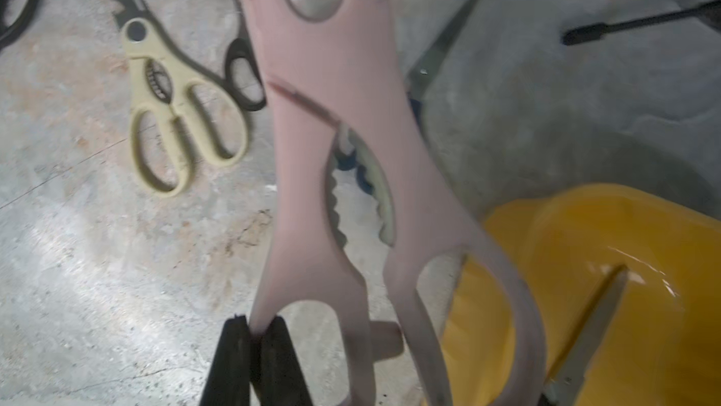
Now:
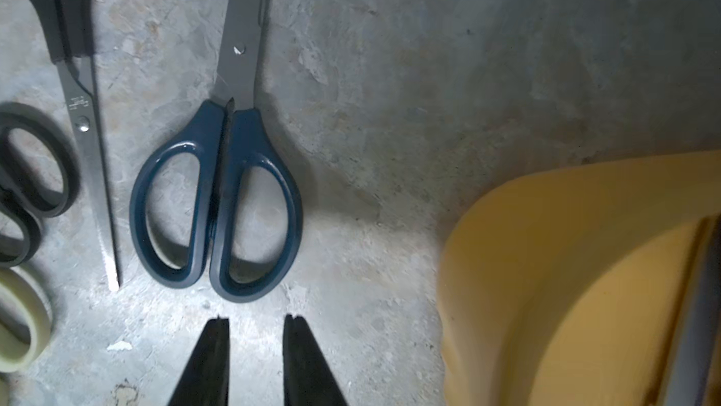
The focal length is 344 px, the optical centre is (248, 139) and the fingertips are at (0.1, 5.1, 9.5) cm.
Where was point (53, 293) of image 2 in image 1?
[251, 138]
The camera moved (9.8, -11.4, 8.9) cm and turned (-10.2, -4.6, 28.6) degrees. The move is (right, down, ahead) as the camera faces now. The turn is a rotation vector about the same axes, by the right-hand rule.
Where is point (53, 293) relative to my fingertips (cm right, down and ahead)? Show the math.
In image 1: (251, 138)
Lens distortion: small
With the camera's turn undone = (251, 138) rotated by (10.2, 4.6, -28.6) degrees = (262, 70)
Parallax in y = 70 − 293 = -223 px
Pixels from centre = 70 − 139 = -69 px
Depth = (focal length × move down − pixels from centre × move ahead) / parallax = (344 × (-11.4) − (-69) × 8.9) / (-223) = (-3921.6 − (-614.1)) / (-223) = -3307.5 / (-223) = 14.8 cm
Right of the camera ≈ -8.5 cm
Down from the camera ≈ 6.2 cm
From the fingertips = (right, down, depth) − fingertips = (-8.5, 6.2, 14.8) − (0.1, 5.1, 9.5) = (-8.6, 1.1, 5.3) cm
If I closed now, would that point be between the fingertips? no
